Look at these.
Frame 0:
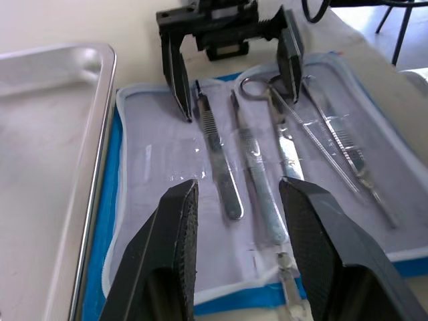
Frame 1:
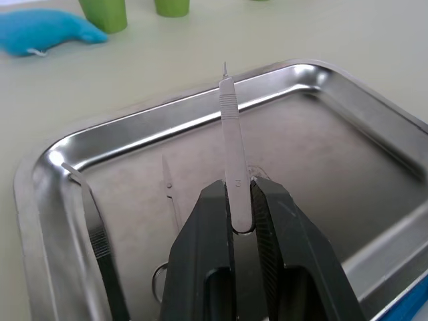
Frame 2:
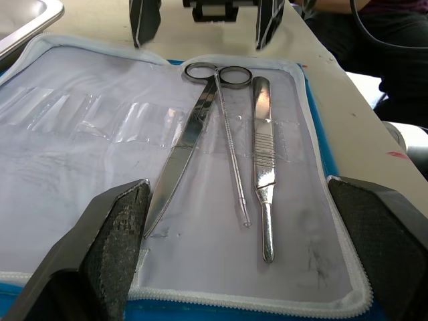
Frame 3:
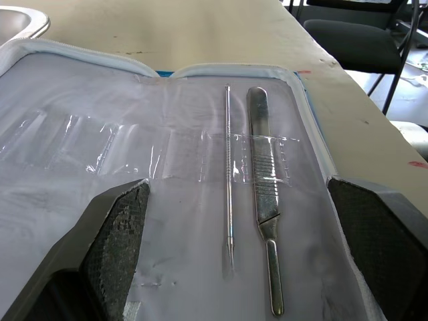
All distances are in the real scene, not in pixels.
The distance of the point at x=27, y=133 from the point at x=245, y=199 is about 11.3 cm.
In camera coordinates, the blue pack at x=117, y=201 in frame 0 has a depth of 15.8 cm.
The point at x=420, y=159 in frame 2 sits 27.4 cm from the camera.
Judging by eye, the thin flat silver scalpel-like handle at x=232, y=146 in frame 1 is 10.8 cm from the camera.
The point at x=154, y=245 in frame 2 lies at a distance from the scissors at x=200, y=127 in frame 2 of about 6.5 cm.
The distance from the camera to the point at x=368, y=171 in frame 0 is 14.7 cm.
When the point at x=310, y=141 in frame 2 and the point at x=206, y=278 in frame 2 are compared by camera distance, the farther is the point at x=310, y=141 in frame 2.
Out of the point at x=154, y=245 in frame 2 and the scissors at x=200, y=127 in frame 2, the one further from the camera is the scissors at x=200, y=127 in frame 2.
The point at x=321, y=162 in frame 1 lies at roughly 22.3 cm from the camera.
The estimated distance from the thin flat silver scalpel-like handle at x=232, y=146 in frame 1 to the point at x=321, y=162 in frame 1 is 14.3 cm.
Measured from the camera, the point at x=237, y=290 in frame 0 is 12.4 cm away.
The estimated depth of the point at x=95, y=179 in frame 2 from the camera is 11.0 cm.
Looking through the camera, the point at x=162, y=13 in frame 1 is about 41.7 cm away.
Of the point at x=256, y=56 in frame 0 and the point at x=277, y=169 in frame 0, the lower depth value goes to the point at x=277, y=169 in frame 0.
